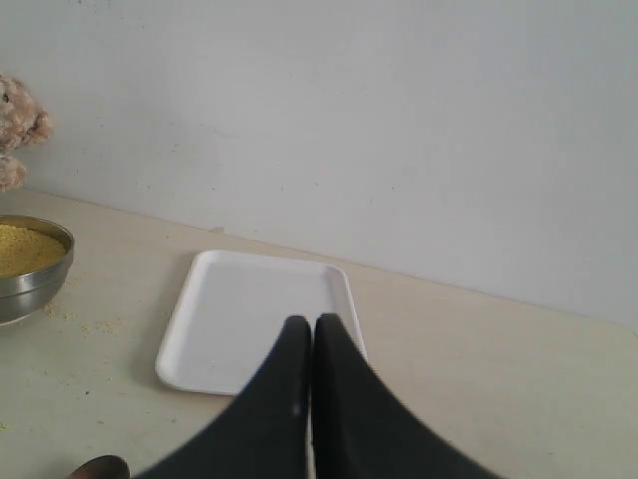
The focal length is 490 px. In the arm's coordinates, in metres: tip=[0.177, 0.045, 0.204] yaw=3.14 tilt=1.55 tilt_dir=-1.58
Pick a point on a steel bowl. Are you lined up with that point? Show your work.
Steel bowl: pixel (25, 293)
Where the gripper would land if lowered straight down: below the picture
Offset right in the picture ≈ -0.224 m
Offset up in the picture ≈ 0.281 m
Picture right, in the arm's axes = (cos(yaw), sin(yaw)) = (cos(3.14), sin(3.14)) = (-1.000, 0.002)
Picture up, in the arm's axes = (-sin(yaw), cos(yaw)) = (-0.002, -1.000)
Move = offset right * picture right + offset up * picture up = -0.224 * (-1.000, 0.002) + 0.281 * (-0.002, -1.000) = (0.223, -0.281) m
New position = tip + move = (0.177, 0.045) + (0.223, -0.281) = (0.400, -0.236) m
Distance to move = sqrt(0.223^2 + (-0.281)^2) = 0.359 m
Lined up (within 0.02 m)? 0.359 >= 0.02, so no
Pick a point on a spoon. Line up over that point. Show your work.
Spoon: pixel (105, 463)
Where the gripper would land if lowered straight down: below the picture
Offset right in the picture ≈ -0.103 m
Offset up in the picture ≈ 0.140 m
Picture right, in the arm's axes = (cos(yaw), sin(yaw)) = (cos(3.14), sin(3.14)) = (-1.000, 0.002)
Picture up, in the arm's axes = (-sin(yaw), cos(yaw)) = (-0.002, -1.000)
Move = offset right * picture right + offset up * picture up = -0.103 * (-1.000, 0.002) + 0.140 * (-0.002, -1.000) = (0.103, -0.140) m
New position = tip + move = (0.177, 0.045) + (0.103, -0.140) = (0.280, -0.095) m
Distance to move = sqrt(0.103^2 + (-0.140)^2) = 0.174 m
Lined up before moving (within 0.02 m)? 0.174 >= 0.02, so no
